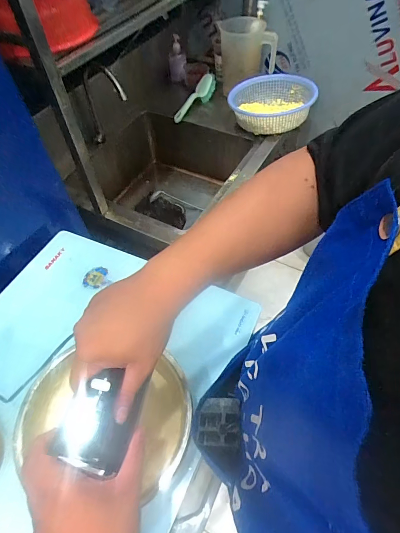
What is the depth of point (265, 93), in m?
1.117
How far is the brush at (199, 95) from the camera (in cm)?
131.0
